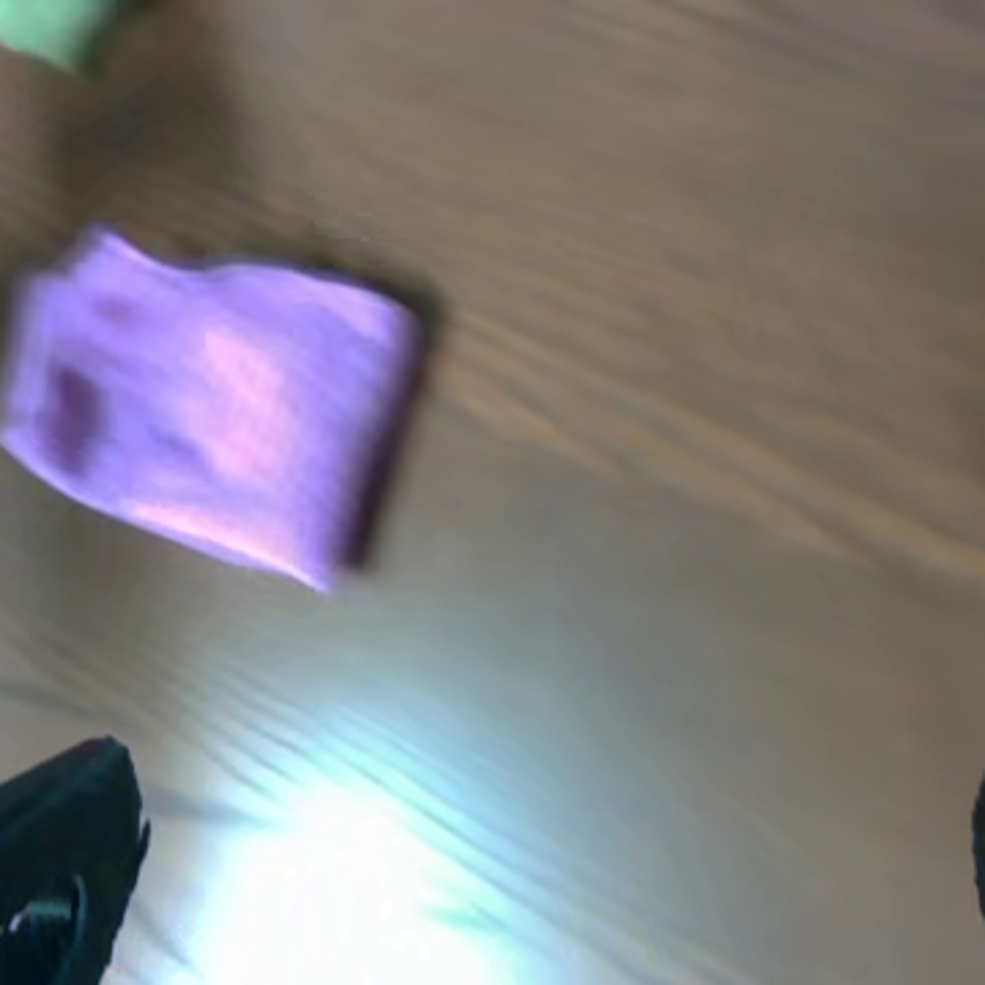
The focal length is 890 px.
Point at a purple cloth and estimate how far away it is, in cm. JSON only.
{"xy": [206, 381], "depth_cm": 35.9}
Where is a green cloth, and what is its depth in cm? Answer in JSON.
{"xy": [53, 39], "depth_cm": 45.5}
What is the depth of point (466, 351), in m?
0.390
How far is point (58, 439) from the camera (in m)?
0.366
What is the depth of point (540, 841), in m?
0.340
